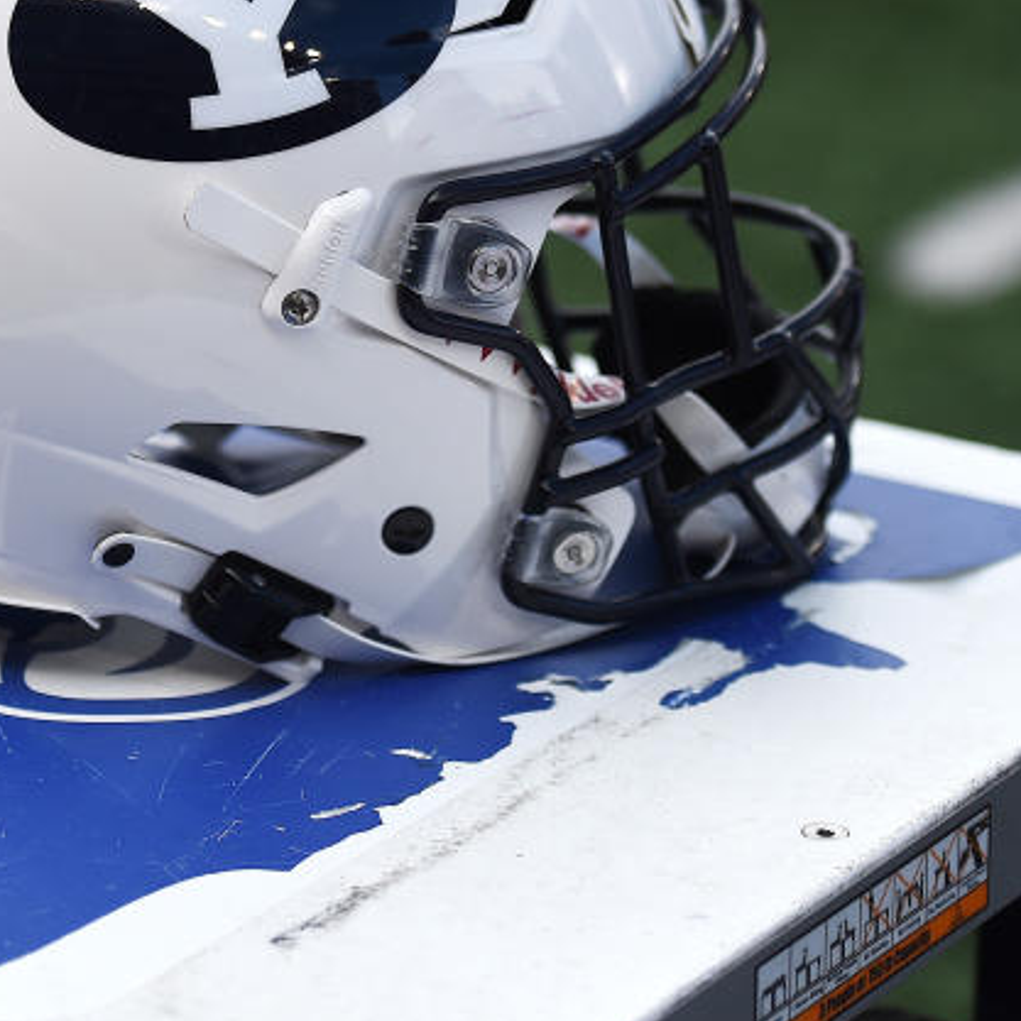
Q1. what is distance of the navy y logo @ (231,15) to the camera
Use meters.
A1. Around 1.170 m.

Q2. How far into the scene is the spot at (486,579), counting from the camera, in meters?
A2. Around 1.219 m.

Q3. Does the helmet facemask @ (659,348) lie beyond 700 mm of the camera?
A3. Yep.

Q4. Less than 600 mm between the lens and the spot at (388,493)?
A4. Nope.

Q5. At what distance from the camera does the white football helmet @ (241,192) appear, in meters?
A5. Around 1.175 m.

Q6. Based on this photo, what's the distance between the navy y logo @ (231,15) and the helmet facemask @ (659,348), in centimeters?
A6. Around 20.5 cm.

